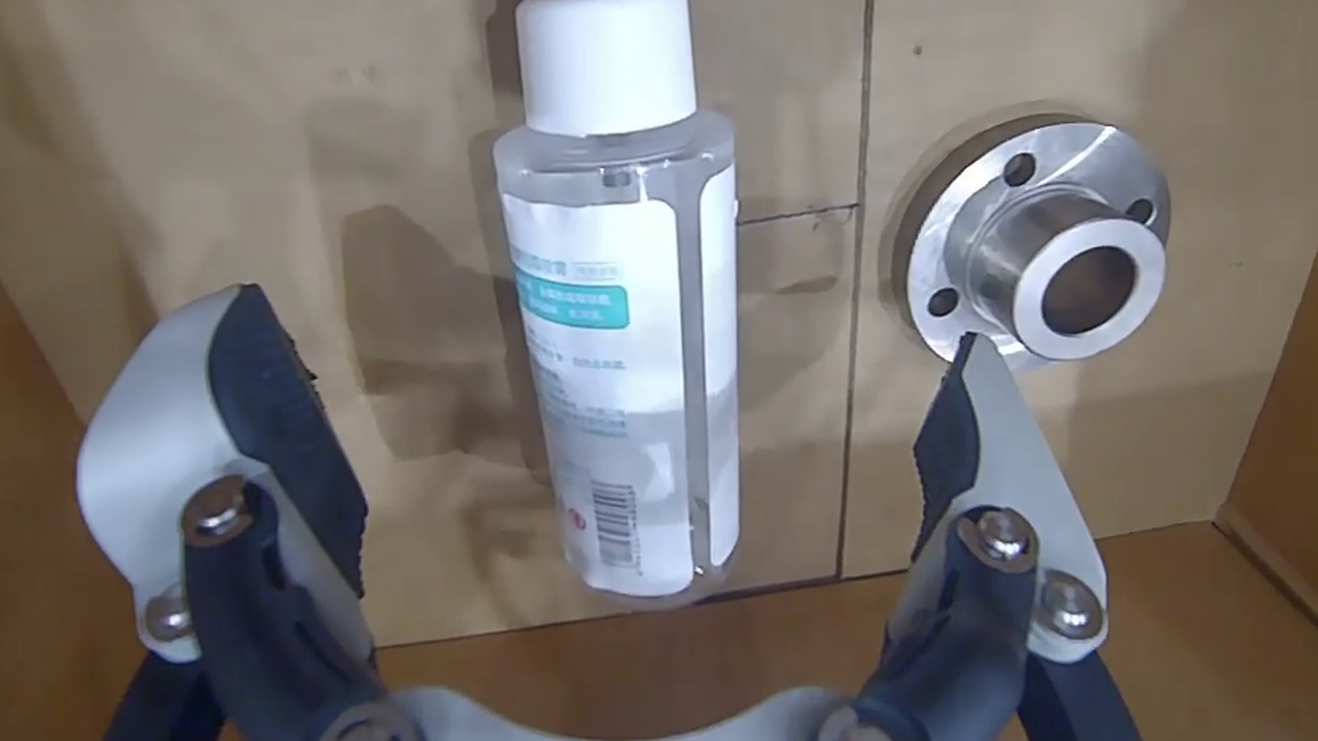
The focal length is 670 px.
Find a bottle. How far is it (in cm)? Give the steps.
Location: (615, 176)
Edge pixels: (499, 186), (734, 176)
Size in the image = √((734 − 499)² + (186 − 176)²) = 235 px
True size ≈ 3.8 cm
Depth = focal length × true size ÷ size in the image = 670 × 3.8 ÷ 235 = 10.8 cm
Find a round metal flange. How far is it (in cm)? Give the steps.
Location: (1039, 242)
Edge pixels: (915, 230), (1164, 253)
Size in the image = √((1164 − 915)² + (253 − 230)²) = 250 px
True size ≈ 5.1 cm
Depth = focal length × true size ÷ size in the image = 670 × 5.1 ÷ 250 = 13.7 cm
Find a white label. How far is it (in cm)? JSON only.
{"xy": [628, 288], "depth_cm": 10.9}
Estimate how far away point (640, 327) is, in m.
0.112
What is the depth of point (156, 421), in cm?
8.7
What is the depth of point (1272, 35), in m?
0.134
